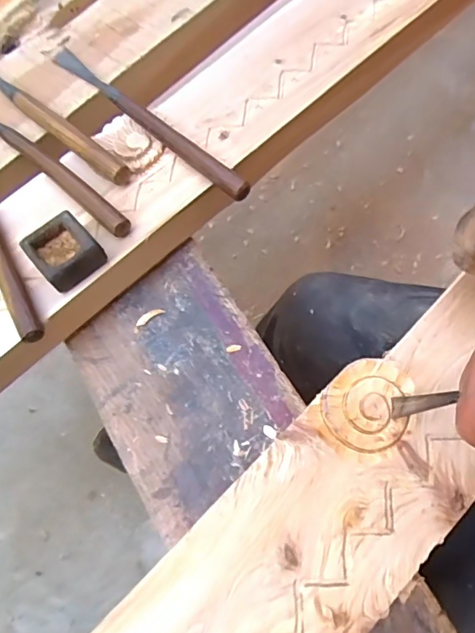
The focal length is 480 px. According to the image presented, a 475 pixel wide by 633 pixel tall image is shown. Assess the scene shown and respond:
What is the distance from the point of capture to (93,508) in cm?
87.5

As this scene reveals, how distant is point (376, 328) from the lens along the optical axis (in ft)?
1.55

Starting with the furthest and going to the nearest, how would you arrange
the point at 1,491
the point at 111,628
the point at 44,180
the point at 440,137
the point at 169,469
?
the point at 440,137, the point at 1,491, the point at 44,180, the point at 169,469, the point at 111,628

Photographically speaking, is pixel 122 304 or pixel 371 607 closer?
pixel 371 607

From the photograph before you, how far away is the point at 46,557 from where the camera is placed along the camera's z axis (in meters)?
0.84

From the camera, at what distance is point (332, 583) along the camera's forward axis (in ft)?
0.97

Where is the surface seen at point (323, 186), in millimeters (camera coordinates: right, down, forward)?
(200, -302, 1112)

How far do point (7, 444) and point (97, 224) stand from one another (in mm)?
700

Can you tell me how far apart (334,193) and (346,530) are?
2.997 ft

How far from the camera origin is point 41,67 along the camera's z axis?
474mm

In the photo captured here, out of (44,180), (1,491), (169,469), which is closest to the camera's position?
(169,469)

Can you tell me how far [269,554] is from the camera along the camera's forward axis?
303 millimetres

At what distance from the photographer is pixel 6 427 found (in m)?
0.93

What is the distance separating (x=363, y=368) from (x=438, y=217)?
818 mm

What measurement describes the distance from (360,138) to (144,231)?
2.966 feet

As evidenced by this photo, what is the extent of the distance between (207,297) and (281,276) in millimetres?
617

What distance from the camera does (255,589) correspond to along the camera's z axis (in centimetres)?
29.6

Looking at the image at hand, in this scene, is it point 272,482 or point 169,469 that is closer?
point 272,482

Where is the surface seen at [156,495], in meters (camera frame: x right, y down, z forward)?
(-0.063, 0.139, 0.371)

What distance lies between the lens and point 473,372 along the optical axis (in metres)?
0.26

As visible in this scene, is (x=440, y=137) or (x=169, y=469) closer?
(x=169, y=469)

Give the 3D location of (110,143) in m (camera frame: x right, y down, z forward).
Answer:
(-0.116, -0.158, 0.438)

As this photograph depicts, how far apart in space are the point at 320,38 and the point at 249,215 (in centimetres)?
60.5
